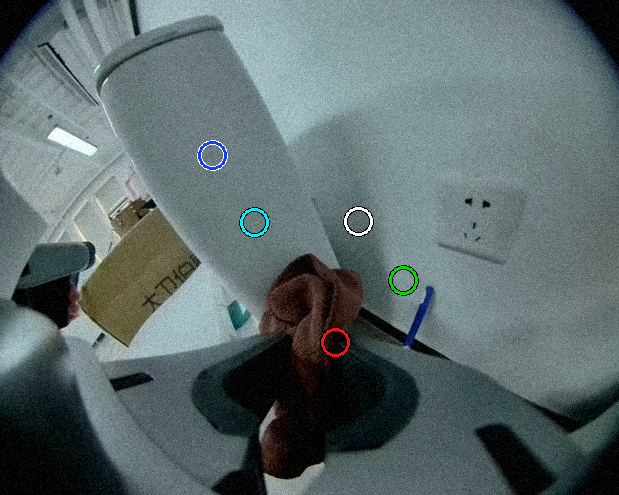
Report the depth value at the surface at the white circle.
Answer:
Maybe 10.2 inches.
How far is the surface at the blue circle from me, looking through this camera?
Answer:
I'd estimate 3.8 inches.
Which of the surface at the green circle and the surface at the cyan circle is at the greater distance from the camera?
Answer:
The surface at the green circle is the more distant one.
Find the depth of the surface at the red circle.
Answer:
Roughly 3.3 inches.
